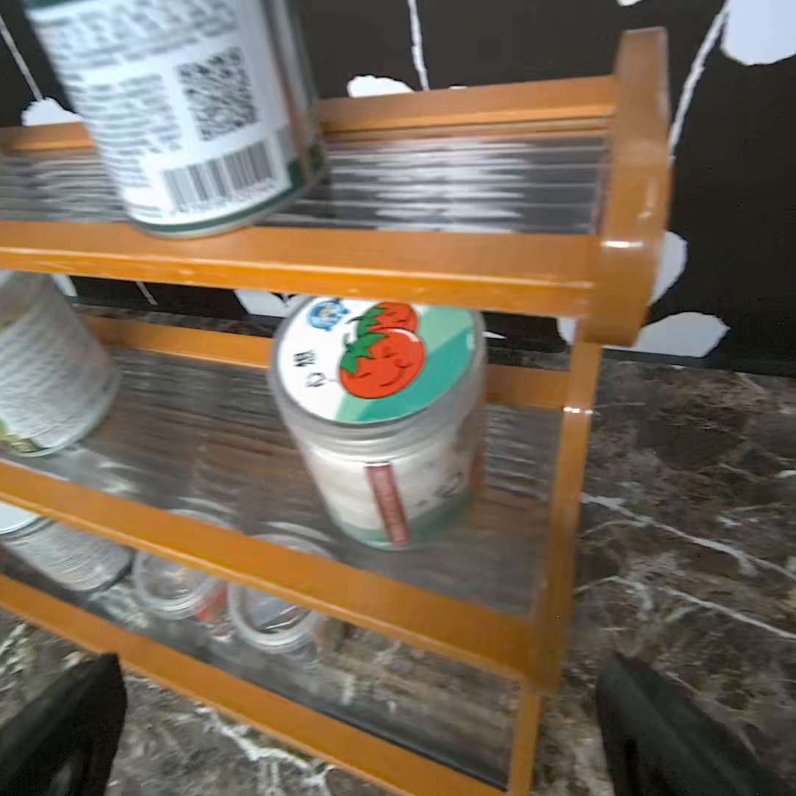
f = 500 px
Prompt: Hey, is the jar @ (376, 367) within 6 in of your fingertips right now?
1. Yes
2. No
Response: 1. Yes

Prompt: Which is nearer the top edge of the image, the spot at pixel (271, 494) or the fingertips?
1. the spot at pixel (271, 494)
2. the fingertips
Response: 1. the spot at pixel (271, 494)

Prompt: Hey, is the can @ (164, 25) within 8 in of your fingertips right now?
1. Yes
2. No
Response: 1. Yes

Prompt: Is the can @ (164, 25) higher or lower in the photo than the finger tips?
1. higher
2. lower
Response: 1. higher

